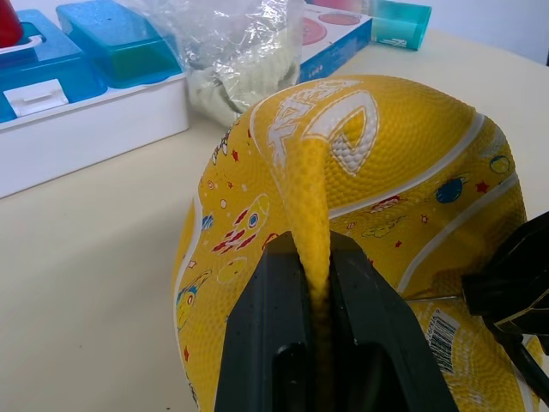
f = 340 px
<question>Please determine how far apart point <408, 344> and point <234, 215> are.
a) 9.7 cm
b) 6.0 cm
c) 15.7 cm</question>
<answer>a</answer>
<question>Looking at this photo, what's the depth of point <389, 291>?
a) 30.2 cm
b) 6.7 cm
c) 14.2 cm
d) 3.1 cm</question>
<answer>b</answer>
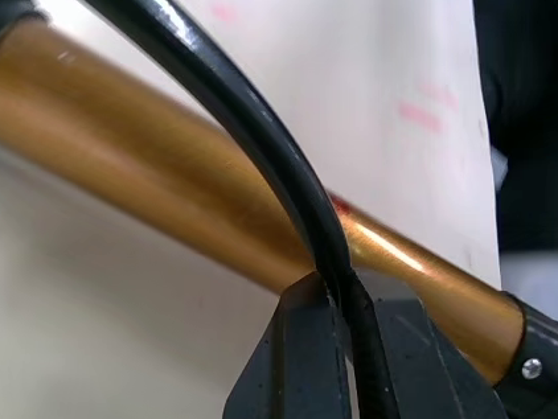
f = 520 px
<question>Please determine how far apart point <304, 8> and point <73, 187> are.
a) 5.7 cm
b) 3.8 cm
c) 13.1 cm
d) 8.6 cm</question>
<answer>c</answer>
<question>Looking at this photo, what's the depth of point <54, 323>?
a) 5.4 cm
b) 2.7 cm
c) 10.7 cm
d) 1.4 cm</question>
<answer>c</answer>
